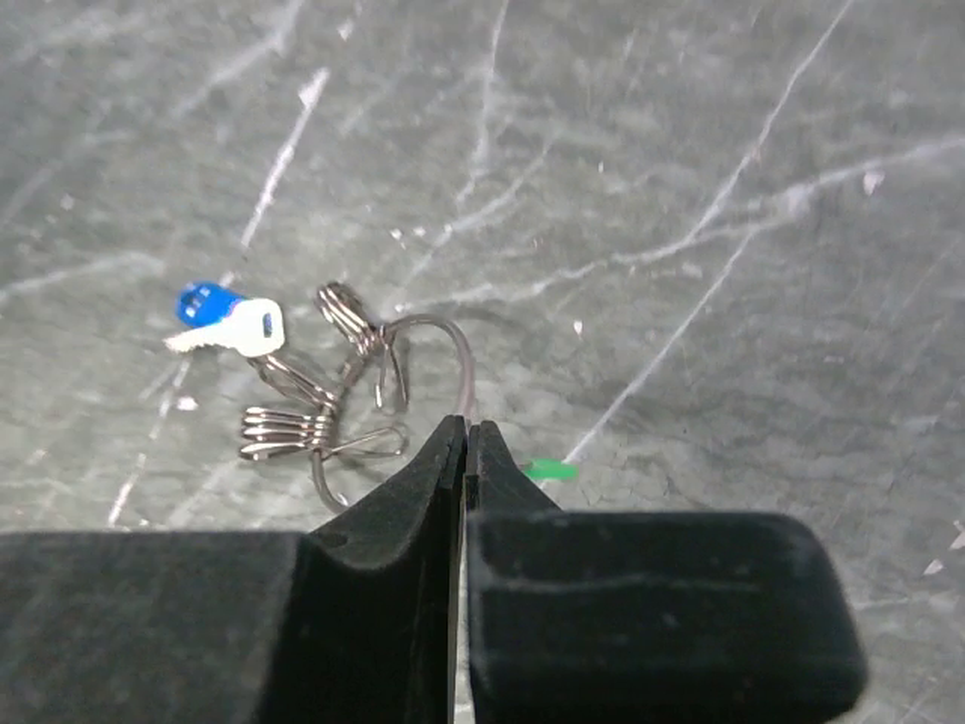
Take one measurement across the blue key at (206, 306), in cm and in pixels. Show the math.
True size ≈ 2.1 cm
Edge pixels: (197, 326), (218, 284)
Size in the image = √((218 - 197)² + (326 - 284)²) = 47 px
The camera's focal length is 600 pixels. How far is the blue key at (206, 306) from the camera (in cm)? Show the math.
Depth = focal length × true size / size in the image = 600 × 2.1 / 47 = 26.8 cm
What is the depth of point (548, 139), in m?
0.273
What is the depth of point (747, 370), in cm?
24.1
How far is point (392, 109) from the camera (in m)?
0.286
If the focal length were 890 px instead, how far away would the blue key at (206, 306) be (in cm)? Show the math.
Depth = focal length × true size / size in the image = 890 × 2.1 / 47 = 39.8 cm
